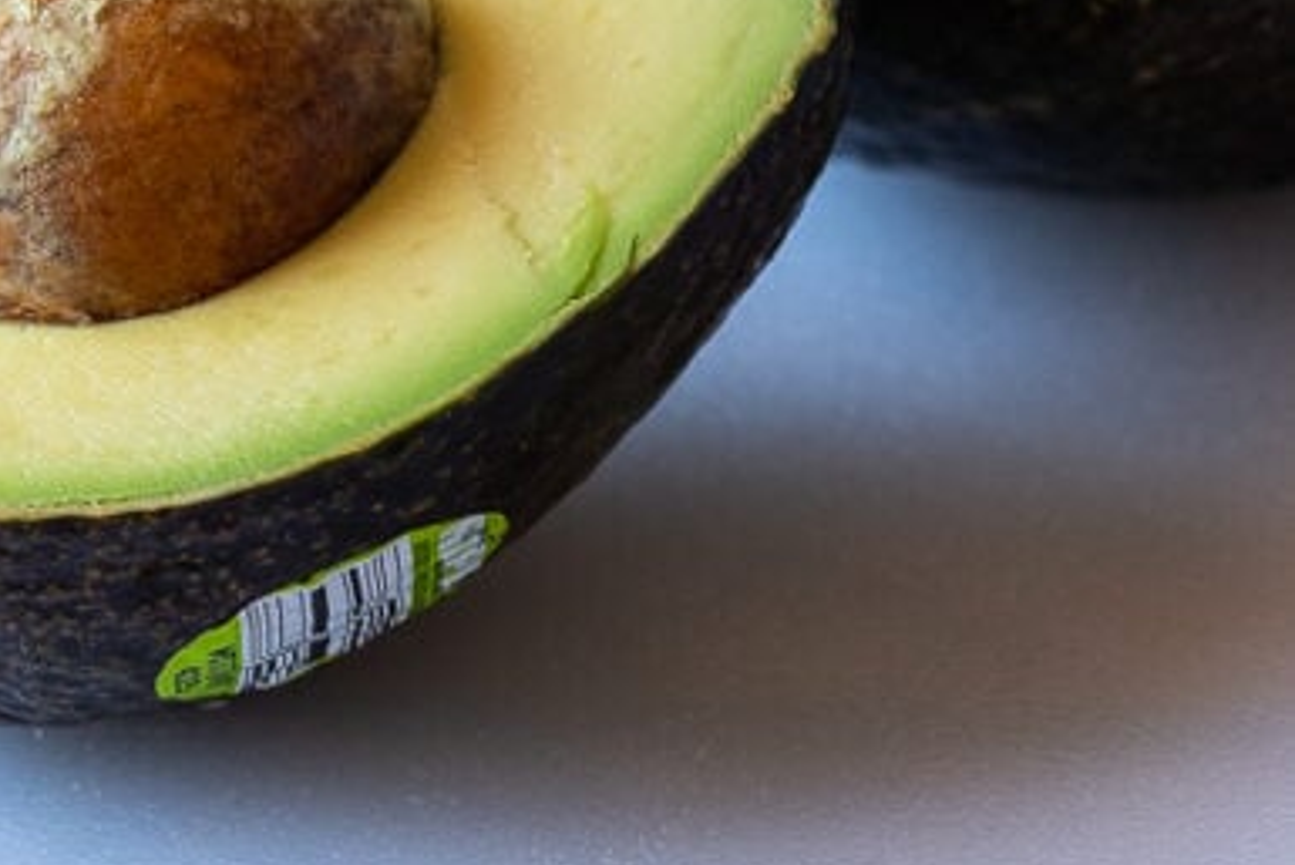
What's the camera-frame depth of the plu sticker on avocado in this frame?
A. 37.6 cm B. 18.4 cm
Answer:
A.
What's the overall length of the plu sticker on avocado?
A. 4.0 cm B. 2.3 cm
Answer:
B.
